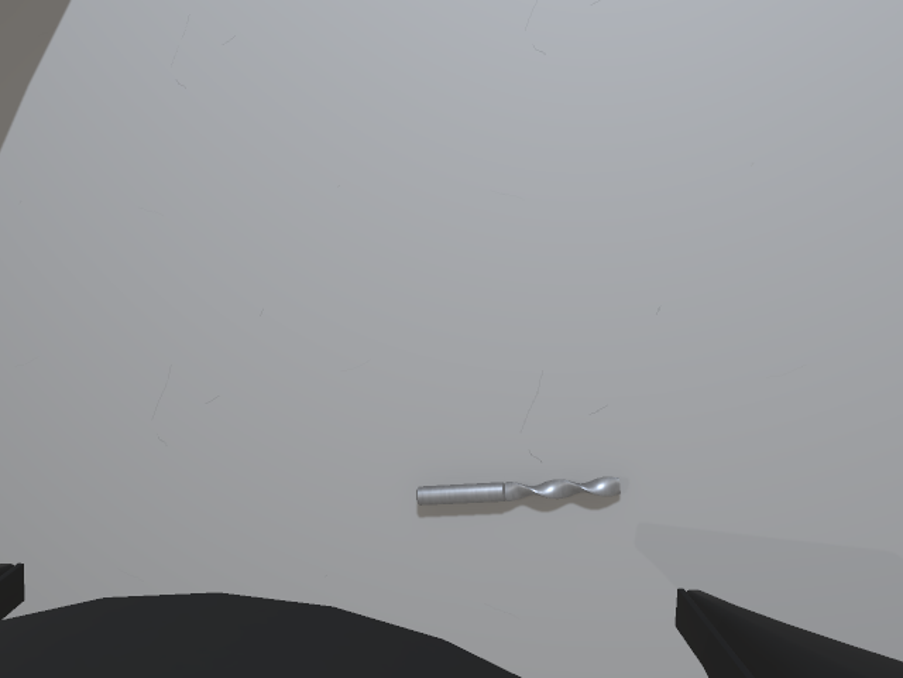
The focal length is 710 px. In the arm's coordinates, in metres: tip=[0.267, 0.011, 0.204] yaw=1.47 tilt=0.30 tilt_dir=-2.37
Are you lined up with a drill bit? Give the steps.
Drill bit: at (512, 490)
Going straight down, the gripper lands at: (489, 480)
Gap right in the picture ~ 0.009 m
Gap up in the picture ~ -0.003 m
Picture right, in the arm's axes = (cos(yaw), sin(yaw)) = (cos(1.47), sin(1.47)) = (0.101, 0.995)
Picture up, in the arm's axes = (-sin(yaw), cos(yaw)) = (-0.995, 0.101)
Move = gap right * picture right + gap up * picture up = 0.009 * (0.101, 0.995) + (-0.003) * (-0.995, 0.101) = (0.004, 0.009) m
Goal = tip + move = (0.267, 0.011) + (0.004, 0.009) = (0.271, 0.020) m
Distance to move = sqrt(0.004**2 + 0.009**2) = 0.010 m
Lined up (within 0.02 m)? 0.010 < 0.02, so yes
